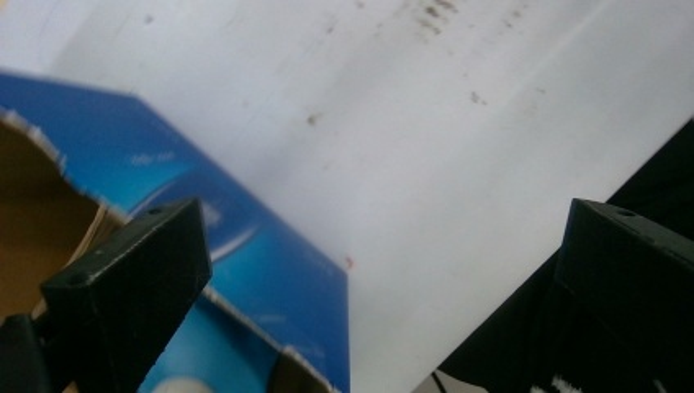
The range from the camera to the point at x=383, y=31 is 12 in.
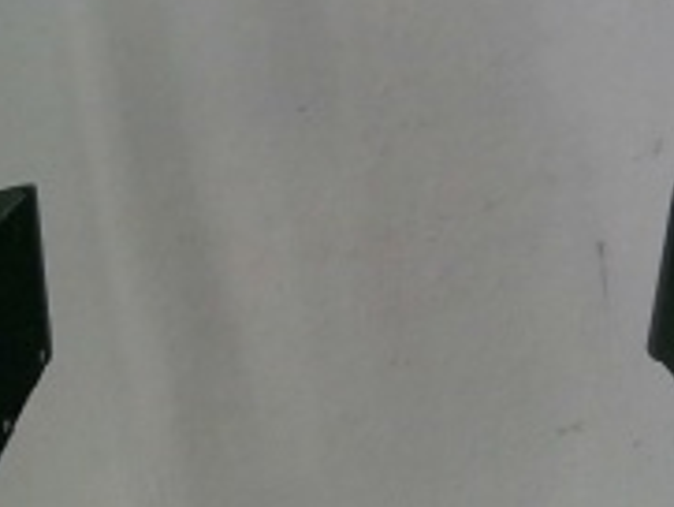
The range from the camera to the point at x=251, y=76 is 7 in.
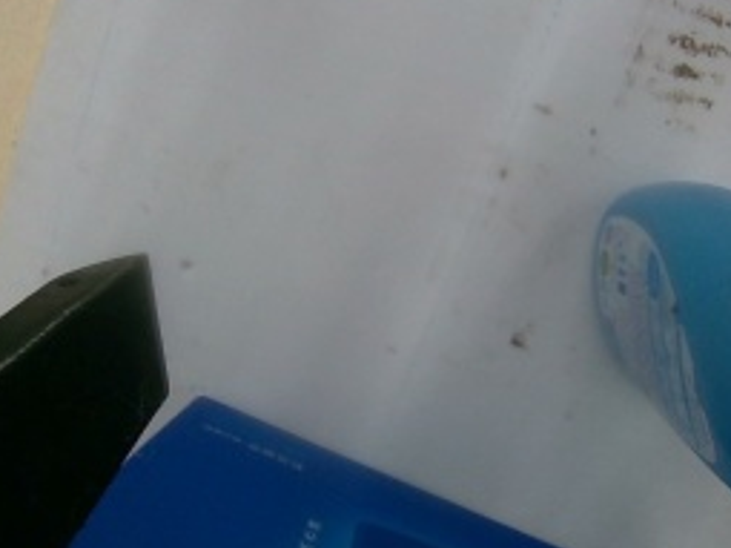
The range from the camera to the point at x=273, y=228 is 11 in.
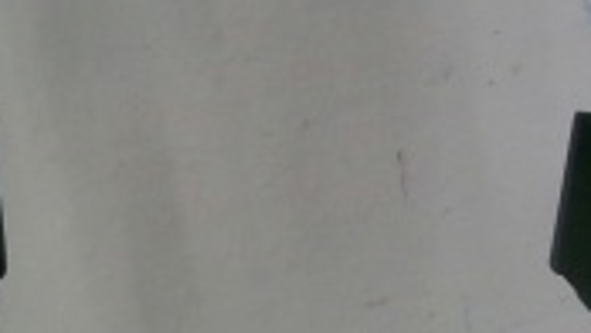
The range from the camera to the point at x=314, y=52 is 8 in.
